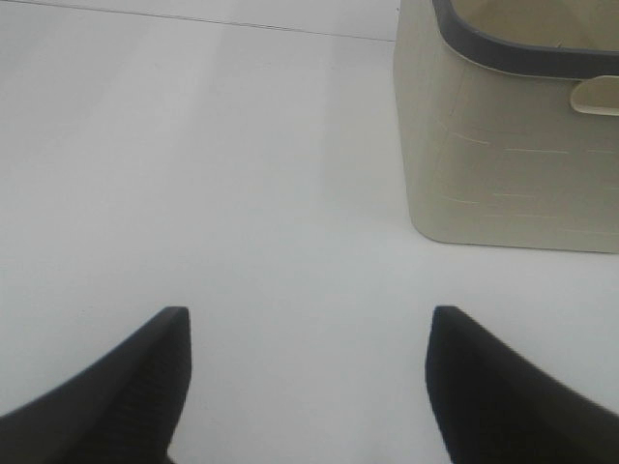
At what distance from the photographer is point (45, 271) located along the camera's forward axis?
0.41 m

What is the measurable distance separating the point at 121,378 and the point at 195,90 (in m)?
0.54

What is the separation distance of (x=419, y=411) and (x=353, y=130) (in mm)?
311

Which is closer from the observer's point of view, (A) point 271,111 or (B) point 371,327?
(B) point 371,327

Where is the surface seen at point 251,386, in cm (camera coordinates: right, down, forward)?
(-4.2, 12.5, 35.4)

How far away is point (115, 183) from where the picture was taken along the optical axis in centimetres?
47.9

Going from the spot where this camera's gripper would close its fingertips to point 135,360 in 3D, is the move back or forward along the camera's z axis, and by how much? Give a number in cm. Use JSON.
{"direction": "back", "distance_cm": 3.2}

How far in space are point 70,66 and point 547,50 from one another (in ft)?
1.79

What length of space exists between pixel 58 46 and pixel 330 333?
52.2 cm

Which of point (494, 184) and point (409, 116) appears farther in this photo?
point (409, 116)

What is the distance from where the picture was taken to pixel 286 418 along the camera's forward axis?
340mm

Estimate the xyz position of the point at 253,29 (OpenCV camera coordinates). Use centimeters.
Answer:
(-7.8, -26.1, 68.2)

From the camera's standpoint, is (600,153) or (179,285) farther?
(179,285)

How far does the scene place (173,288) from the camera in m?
0.40

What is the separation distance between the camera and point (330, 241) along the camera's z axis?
0.44 meters

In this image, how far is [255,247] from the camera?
43.5cm

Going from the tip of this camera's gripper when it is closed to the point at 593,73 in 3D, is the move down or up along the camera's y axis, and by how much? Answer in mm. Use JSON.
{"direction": "up", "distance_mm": 117}

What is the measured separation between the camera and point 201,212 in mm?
459

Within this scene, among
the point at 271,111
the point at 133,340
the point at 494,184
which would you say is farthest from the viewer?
the point at 271,111

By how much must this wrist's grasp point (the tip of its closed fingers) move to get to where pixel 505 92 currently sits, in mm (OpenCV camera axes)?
(126, -111, 195)

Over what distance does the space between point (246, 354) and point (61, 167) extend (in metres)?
0.28

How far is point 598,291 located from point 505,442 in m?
0.40

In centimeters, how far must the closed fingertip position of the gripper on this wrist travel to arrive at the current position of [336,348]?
26.6

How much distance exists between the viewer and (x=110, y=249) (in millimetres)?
427

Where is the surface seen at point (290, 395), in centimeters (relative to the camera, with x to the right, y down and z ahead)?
(-1.4, 13.0, 35.1)

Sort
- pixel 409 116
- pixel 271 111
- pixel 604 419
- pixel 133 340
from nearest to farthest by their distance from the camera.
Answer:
pixel 604 419, pixel 133 340, pixel 409 116, pixel 271 111

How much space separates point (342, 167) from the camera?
1.666ft
